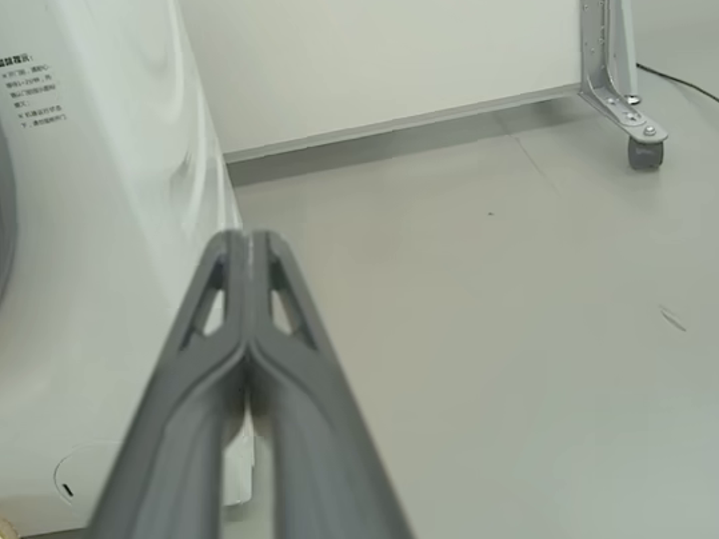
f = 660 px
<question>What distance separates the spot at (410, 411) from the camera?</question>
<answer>28.0 inches.</answer>
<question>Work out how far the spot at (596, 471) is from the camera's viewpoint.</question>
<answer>24.9 inches.</answer>
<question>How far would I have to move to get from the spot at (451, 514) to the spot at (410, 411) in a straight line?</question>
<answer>4.8 inches.</answer>
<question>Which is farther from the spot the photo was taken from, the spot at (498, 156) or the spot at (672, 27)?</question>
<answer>The spot at (672, 27).</answer>
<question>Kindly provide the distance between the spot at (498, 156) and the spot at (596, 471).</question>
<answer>23.6 inches.</answer>
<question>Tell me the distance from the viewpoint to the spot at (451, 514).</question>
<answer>24.2 inches.</answer>
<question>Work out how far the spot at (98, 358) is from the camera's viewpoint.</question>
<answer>19.1 inches.</answer>
